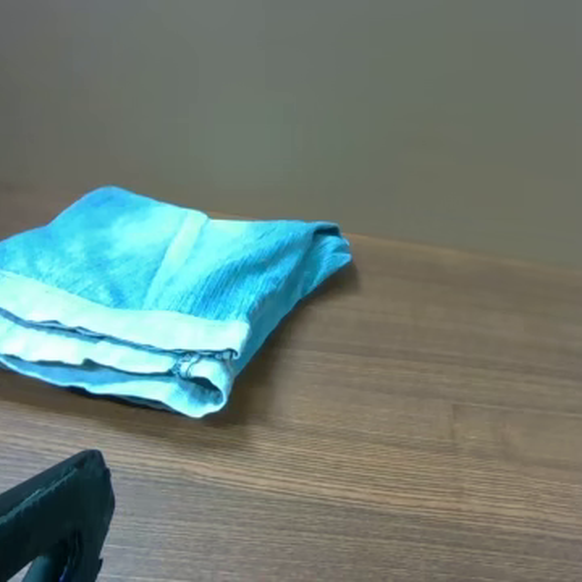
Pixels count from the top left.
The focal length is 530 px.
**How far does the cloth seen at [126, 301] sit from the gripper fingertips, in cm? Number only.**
30.6

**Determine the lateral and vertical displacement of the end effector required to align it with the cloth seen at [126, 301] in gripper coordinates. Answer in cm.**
left: 16.3, then down: 8.9

